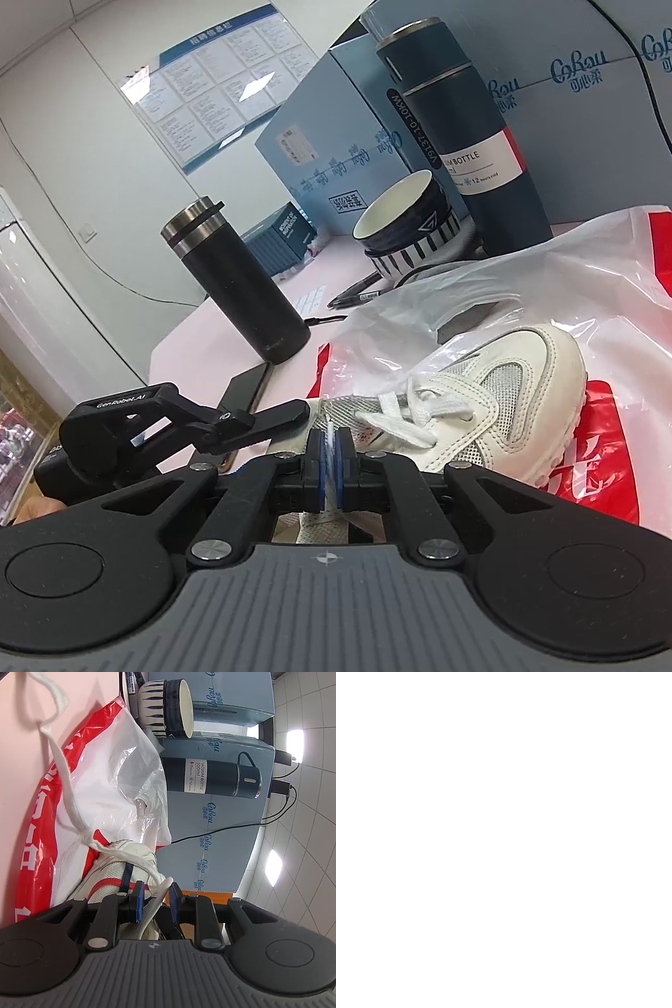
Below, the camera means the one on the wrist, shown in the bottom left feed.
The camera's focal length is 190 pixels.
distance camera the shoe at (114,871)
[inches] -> 7 inches
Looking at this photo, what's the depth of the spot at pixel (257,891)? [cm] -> 418 centimeters
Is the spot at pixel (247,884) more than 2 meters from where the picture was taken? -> Yes
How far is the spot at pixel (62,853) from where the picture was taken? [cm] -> 12 centimeters
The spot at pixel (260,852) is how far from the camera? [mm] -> 4338 millimeters
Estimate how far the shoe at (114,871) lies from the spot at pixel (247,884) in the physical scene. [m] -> 5.17 meters
